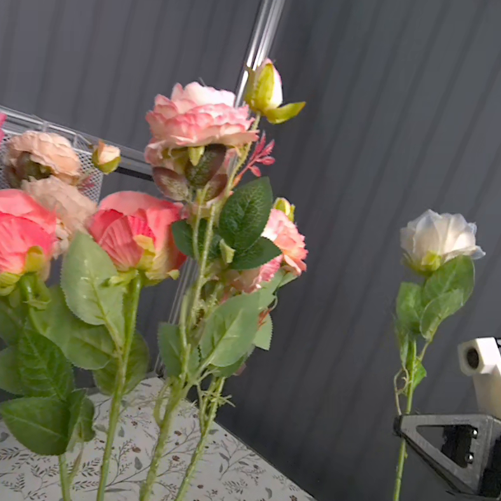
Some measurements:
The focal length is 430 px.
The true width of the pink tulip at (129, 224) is 6.8 centimetres.
